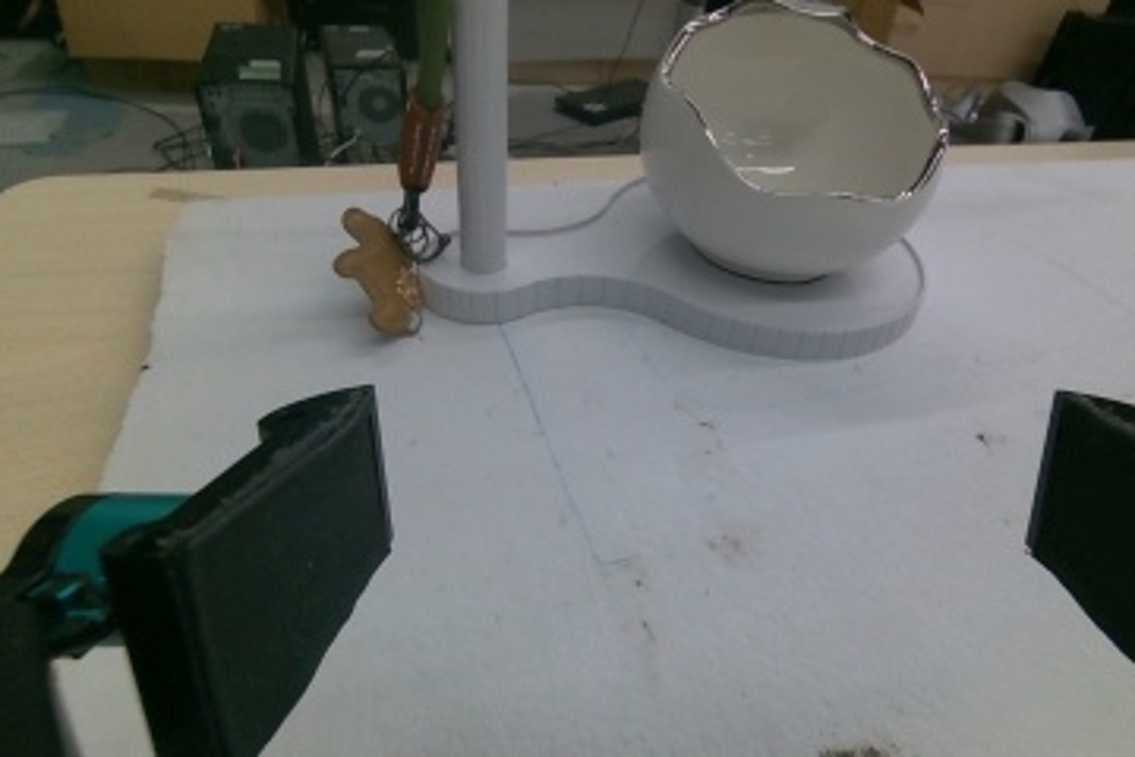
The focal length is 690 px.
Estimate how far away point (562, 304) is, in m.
0.31
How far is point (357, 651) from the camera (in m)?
0.18
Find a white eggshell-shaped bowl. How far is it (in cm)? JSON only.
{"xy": [792, 143], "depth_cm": 36.4}
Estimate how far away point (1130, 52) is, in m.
2.32
